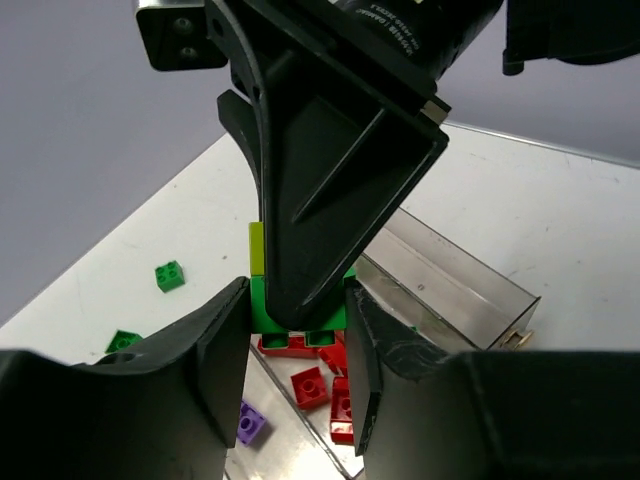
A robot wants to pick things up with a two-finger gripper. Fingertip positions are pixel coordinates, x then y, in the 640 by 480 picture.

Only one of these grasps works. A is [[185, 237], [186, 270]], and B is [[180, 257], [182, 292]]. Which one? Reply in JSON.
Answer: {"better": "B", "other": "finger_hits_object"}

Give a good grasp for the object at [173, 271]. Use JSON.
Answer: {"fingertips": [[154, 286], [189, 270]]}

